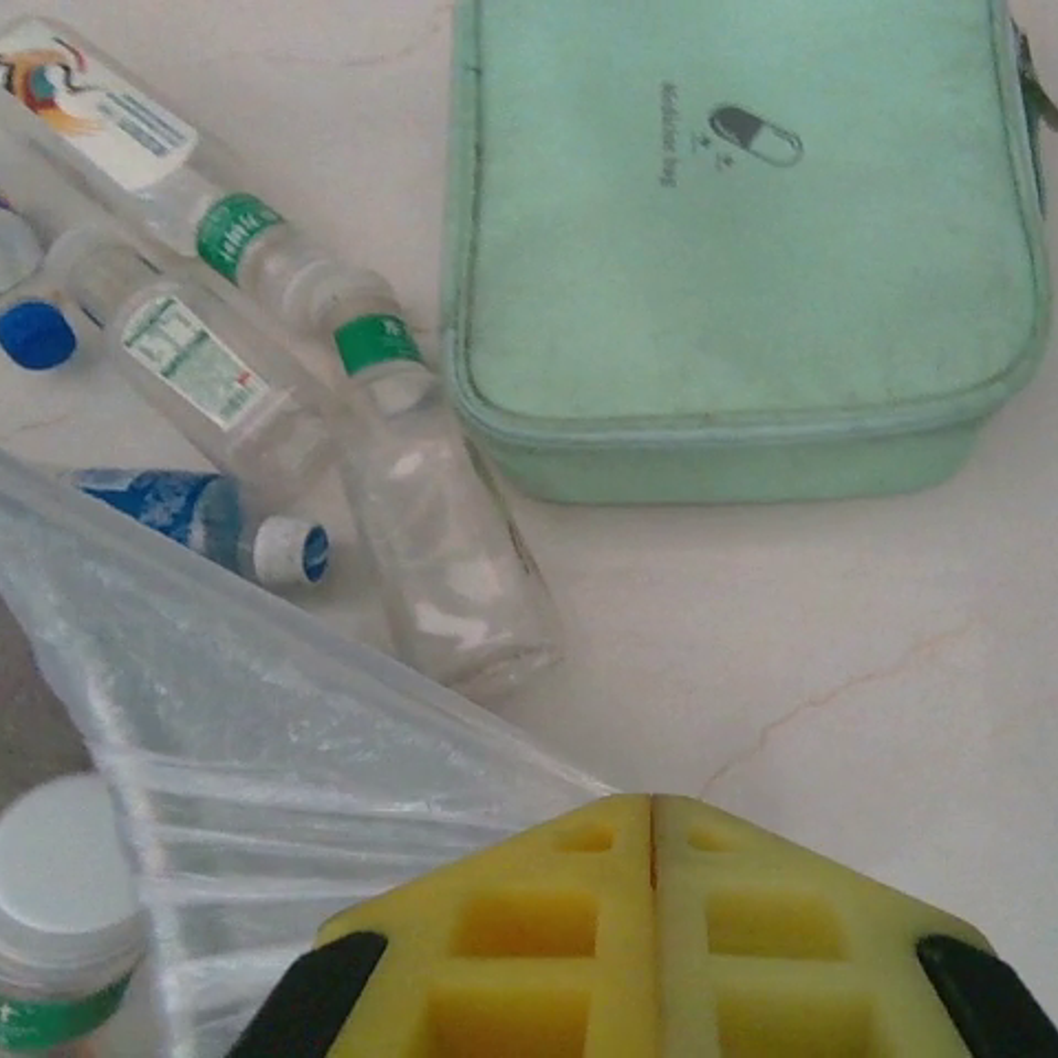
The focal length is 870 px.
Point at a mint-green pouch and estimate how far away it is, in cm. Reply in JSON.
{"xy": [743, 221], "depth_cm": 33.3}
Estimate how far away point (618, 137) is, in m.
0.35
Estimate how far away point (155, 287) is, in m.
0.39
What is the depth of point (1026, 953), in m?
0.34
